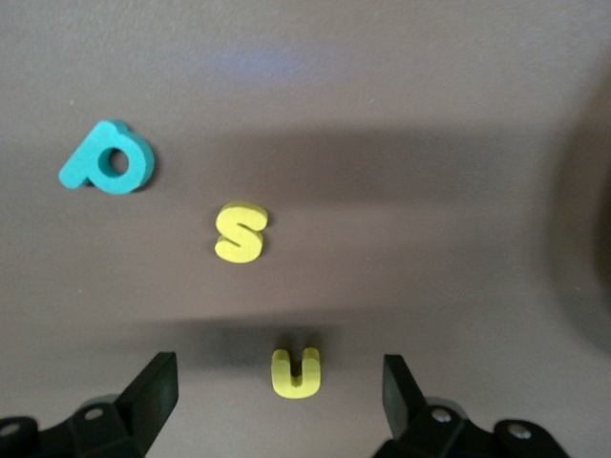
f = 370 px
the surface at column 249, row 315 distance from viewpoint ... 17.2 cm
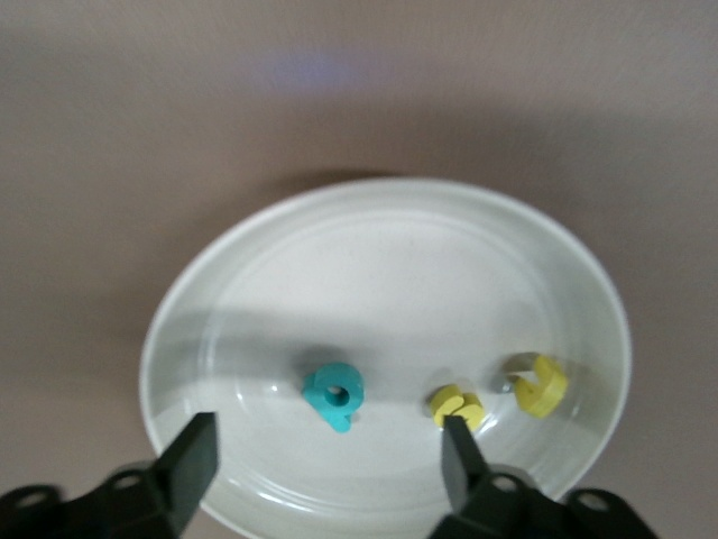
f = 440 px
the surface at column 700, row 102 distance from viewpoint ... 15.6 cm
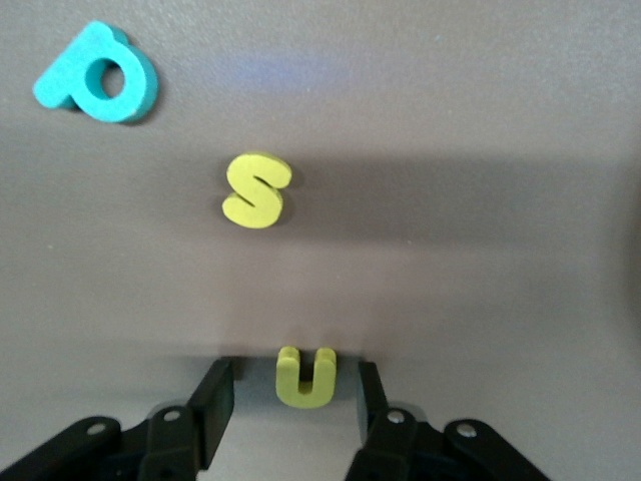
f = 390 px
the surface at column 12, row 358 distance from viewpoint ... 15.4 cm
